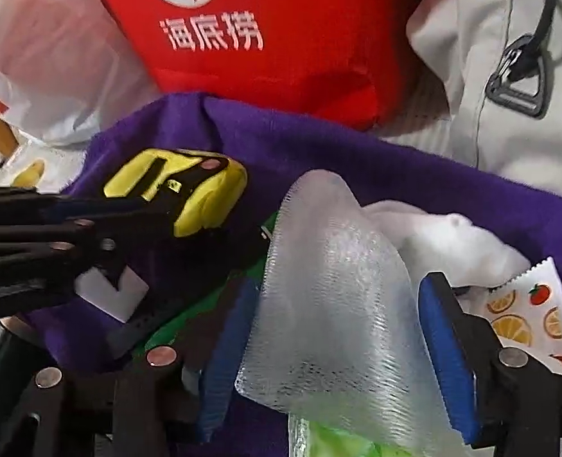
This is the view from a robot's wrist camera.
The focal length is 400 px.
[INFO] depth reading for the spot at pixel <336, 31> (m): 0.20
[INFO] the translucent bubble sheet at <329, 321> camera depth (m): 0.13
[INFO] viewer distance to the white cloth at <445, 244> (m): 0.14
